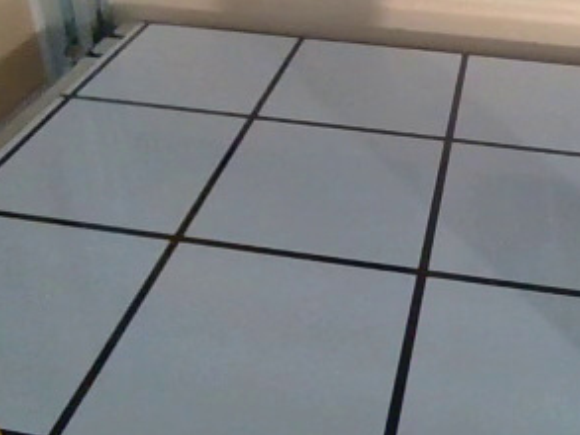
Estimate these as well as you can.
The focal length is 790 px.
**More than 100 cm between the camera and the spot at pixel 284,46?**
no

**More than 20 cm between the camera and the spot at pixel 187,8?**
yes

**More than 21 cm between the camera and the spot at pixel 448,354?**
yes

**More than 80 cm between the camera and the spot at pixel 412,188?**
no

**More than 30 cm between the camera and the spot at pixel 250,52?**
yes

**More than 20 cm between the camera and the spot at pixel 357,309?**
yes

